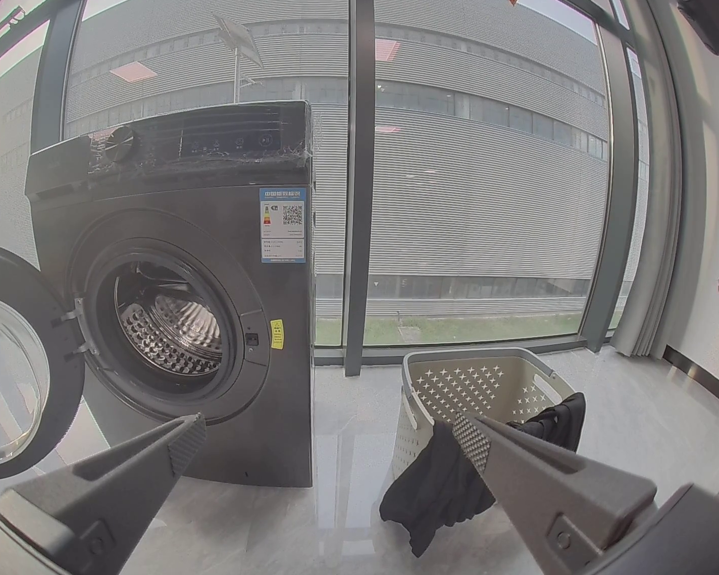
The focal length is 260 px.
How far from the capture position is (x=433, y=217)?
41.53 inches

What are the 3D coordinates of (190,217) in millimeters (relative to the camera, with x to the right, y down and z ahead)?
(-249, -105, 333)

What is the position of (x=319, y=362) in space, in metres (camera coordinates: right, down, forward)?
(-0.171, 0.331, 1.125)

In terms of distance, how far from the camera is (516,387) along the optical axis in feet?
2.165

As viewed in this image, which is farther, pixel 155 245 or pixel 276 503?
pixel 276 503

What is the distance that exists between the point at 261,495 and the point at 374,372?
26.81 inches

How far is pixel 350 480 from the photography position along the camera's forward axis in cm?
61.7

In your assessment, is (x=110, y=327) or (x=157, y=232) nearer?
(x=157, y=232)

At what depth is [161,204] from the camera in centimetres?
31.8

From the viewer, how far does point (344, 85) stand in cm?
83.7

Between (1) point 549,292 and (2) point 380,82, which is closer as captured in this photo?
(2) point 380,82

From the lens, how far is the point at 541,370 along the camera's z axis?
1.938 feet

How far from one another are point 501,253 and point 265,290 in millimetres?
1130

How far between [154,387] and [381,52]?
4.204 ft

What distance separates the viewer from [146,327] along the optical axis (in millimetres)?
503

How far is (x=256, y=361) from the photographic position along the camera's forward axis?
0.429 m

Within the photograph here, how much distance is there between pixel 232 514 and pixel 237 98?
1316 mm
